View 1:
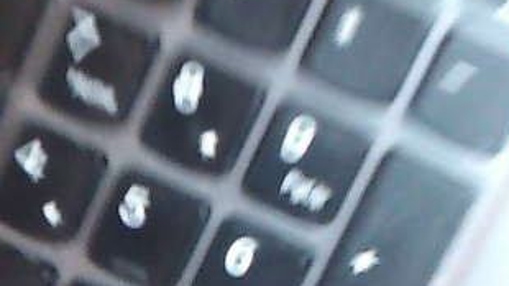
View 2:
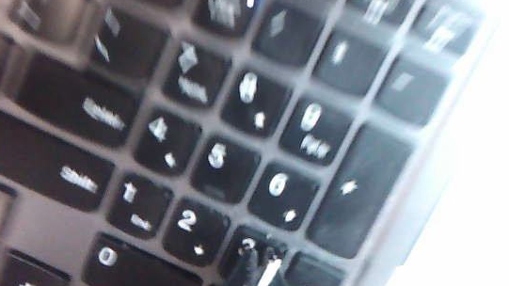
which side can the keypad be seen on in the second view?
Left

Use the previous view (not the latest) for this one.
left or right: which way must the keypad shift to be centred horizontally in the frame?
Right

